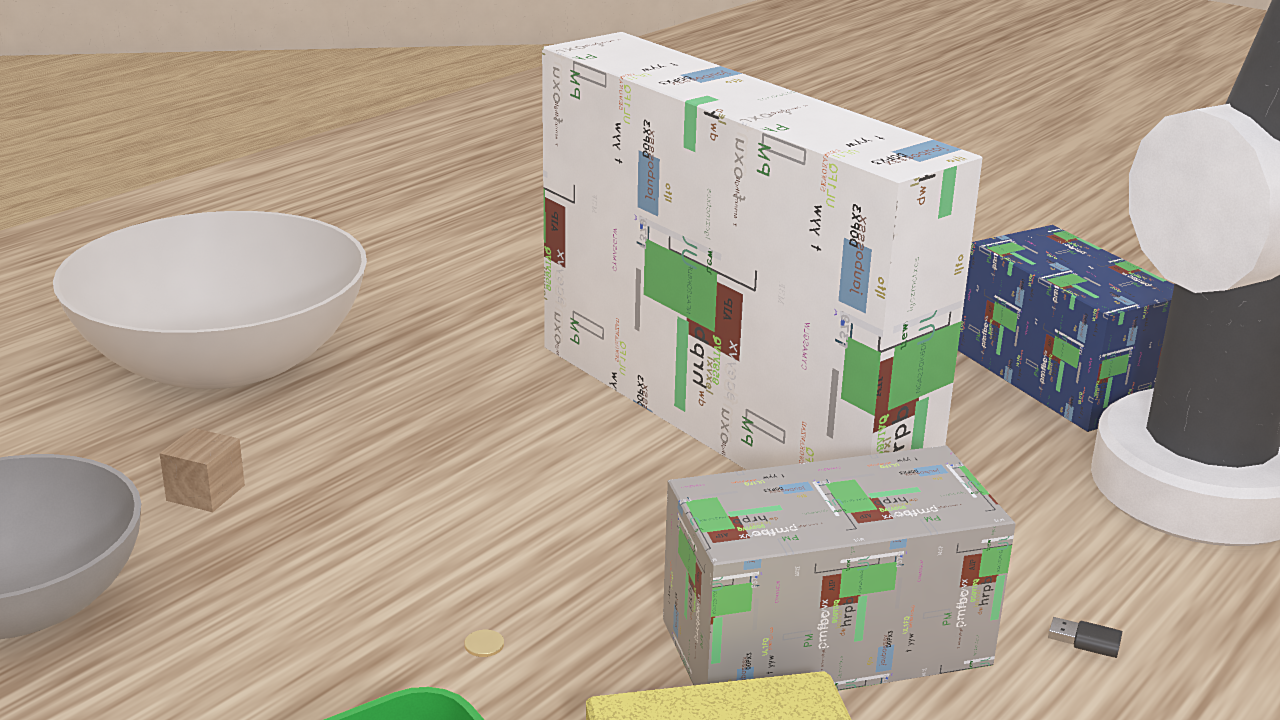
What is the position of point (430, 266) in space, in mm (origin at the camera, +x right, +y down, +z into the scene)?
(-149, -66, 1081)

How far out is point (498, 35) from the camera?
413.9 cm

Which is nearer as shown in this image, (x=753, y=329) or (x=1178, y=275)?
(x=1178, y=275)

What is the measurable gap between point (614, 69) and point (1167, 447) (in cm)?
36.0

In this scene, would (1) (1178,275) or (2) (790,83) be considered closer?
(1) (1178,275)

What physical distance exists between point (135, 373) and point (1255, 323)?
61.4 cm

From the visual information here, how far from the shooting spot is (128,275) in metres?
0.967

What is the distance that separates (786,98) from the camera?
2.627 feet

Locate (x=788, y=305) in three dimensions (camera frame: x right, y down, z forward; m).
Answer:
(0.076, -0.028, 0.774)

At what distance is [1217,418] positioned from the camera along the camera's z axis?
2.542 feet

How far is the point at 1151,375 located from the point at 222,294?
58.3 cm

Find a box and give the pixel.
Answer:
[1063, 320]

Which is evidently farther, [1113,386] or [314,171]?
[314,171]

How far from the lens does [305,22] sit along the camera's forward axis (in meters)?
4.044

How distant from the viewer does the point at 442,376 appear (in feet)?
3.057

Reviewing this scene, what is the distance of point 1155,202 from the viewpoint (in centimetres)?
75.4

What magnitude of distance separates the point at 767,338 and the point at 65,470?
36.0 cm

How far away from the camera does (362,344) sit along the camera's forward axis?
3.178 ft
